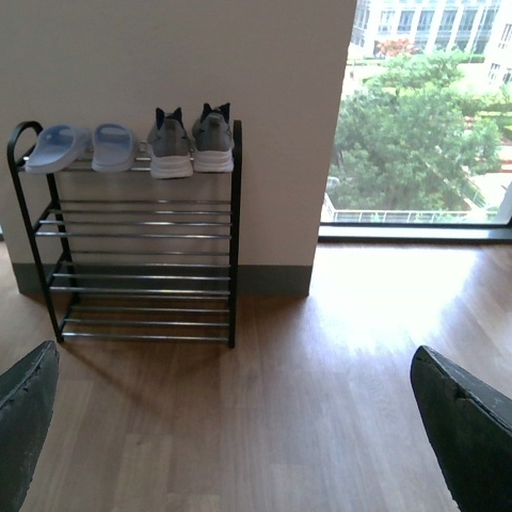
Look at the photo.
Question: I'm wondering whether the grey sneaker located at column 169, row 141 is less wide than 5.4 cm.
Answer: No

Question: The length of the grey sneaker located at column 169, row 141 is what?
Answer: ~13.3 cm

Question: From the camera, how far is the grey sneaker located at column 169, row 141?
Answer: ~89.2 cm

